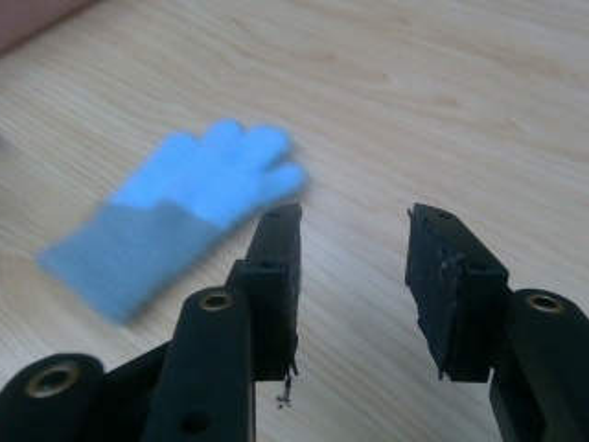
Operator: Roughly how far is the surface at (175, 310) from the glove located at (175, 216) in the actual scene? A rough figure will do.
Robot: about 4 cm
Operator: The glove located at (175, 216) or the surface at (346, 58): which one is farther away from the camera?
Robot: the surface at (346, 58)
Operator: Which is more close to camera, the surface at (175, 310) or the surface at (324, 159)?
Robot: the surface at (175, 310)
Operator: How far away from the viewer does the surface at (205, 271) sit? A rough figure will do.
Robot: about 19 cm
